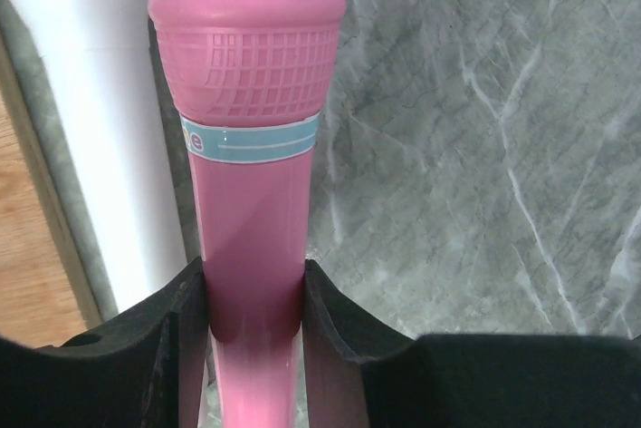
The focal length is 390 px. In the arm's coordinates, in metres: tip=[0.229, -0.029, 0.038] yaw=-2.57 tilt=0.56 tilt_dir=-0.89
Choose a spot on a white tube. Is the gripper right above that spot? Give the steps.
White tube: pixel (90, 32)
Spot straight below the gripper: (256, 265)
Error right in the picture: about -0.053 m
Error up in the picture: about 0.082 m
Picture right, in the arm's axes = (cos(yaw), sin(yaw)) = (cos(-2.57), sin(-2.57)) = (-0.841, -0.541)
Picture up, in the arm's axes = (-sin(yaw), cos(yaw)) = (0.541, -0.841)
Move = error right * picture right + error up * picture up = -0.053 * (-0.841, -0.541) + 0.082 * (0.541, -0.841) = (0.089, -0.040) m
Target = tip + move = (0.229, -0.029) + (0.089, -0.040) = (0.318, -0.069) m
Distance to move = sqrt(0.089^2 + (-0.040)^2) = 0.098 m
Lined up (within 0.02 m)? 0.098 >= 0.02, so no
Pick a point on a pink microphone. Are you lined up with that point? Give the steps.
Pink microphone: pixel (246, 49)
Spot straight below the gripper: (256, 265)
Error right in the picture: about 0.005 m, after correcting for the viewing angle (in raw pixels, the point is left of the landing spot)
Error up in the picture: about 0.072 m
Picture right, in the arm's axes = (cos(yaw), sin(yaw)) = (cos(-2.57), sin(-2.57)) = (-0.841, -0.541)
Picture up, in the arm's axes = (-sin(yaw), cos(yaw)) = (0.541, -0.841)
Move = error right * picture right + error up * picture up = 0.005 * (-0.841, -0.541) + 0.072 * (0.541, -0.841) = (0.035, -0.063) m
Target = tip + move = (0.229, -0.029) + (0.035, -0.063) = (0.264, -0.092) m
Distance to move = sqrt(0.035^2 + (-0.063)^2) = 0.072 m
Lined up (within 0.02 m)? 0.072 >= 0.02, so no
